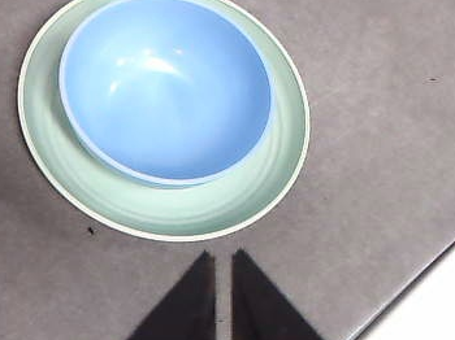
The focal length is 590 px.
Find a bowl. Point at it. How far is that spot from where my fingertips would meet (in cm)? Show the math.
Where the fingertips would meet: at (228, 269), depth: about 12.3 cm
Bowl: at (167, 91), depth: about 43.1 cm
Forward = object depth - fingertip depth = 43.1 - 12.3 = 30.8 cm
Right of the fingertips: about -4.3 cm
Down from the fingertips: about -5.6 cm
Distance = sqrt(forward^2 + right^2 + down^2) = sqrt(30.8^2 + (-4.3)^2 + (-5.6)^2) = 31.6 cm
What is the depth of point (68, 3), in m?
0.447
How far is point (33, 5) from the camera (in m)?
0.437
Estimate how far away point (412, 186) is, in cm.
45.8
